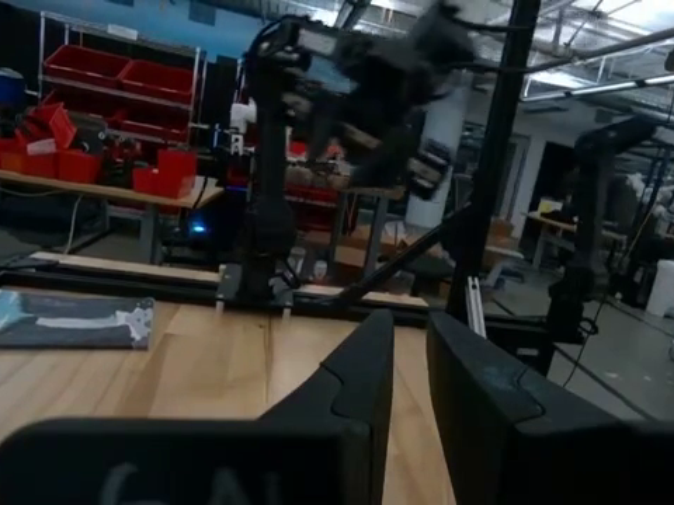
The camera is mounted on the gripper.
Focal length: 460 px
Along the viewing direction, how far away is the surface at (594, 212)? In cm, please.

approximately 81.2 centimeters

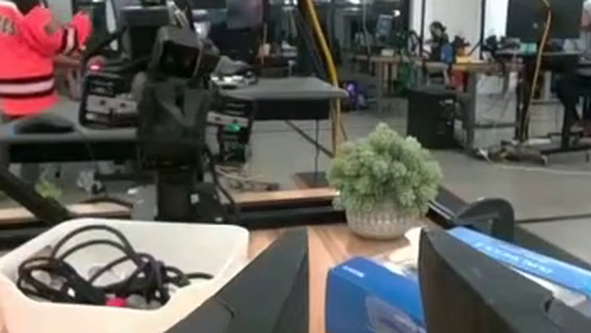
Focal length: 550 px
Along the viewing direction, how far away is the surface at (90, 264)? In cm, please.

approximately 54.1 centimeters

